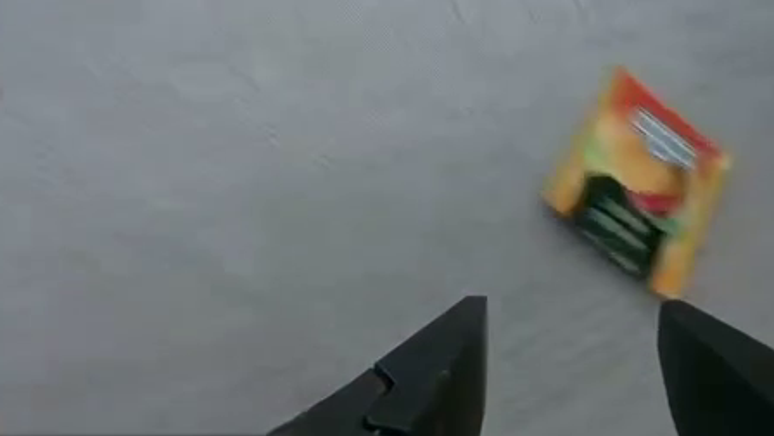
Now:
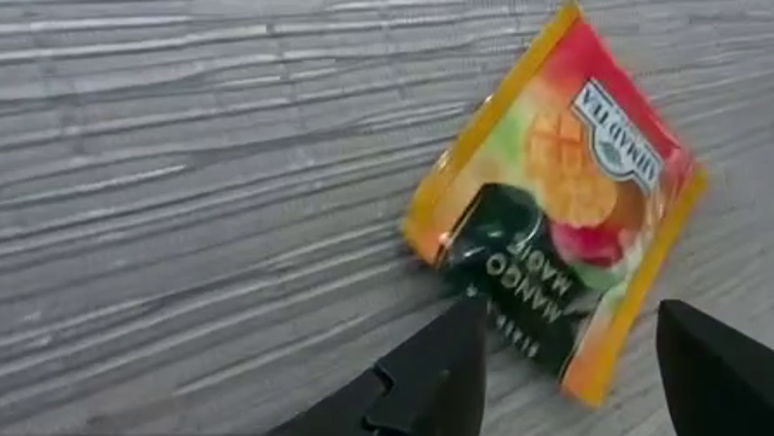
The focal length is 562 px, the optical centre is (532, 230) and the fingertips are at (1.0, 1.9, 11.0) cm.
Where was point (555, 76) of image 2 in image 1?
[616, 109]
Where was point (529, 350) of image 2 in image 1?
[629, 268]
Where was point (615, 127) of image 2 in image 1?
[663, 135]
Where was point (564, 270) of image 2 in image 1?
[637, 219]
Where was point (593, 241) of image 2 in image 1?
[654, 204]
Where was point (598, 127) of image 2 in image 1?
[650, 136]
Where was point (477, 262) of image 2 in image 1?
[588, 217]
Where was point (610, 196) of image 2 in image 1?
[662, 180]
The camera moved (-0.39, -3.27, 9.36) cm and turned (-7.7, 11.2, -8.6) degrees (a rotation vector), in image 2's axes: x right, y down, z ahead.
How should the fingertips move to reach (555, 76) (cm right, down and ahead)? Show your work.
Match in image 1: (616, 109)
Lens distortion: too large to triangulate
Estimated depth ≈ 13.5 cm
Right of the camera = (x - centre x) * depth / focal length = (555 - 532) * 13.5 / 562 = 0.6 cm
Down from the camera = (y - centre y) * depth / focal length = (76 - 230) * 13.5 / 562 = -3.7 cm
Offset = (right, down, depth) - fingertips = (0.6, -3.7, 13.5) - (1.0, 1.9, 11.0) = (-0.4, -5.6, 2.5) cm
Between the fingers? no
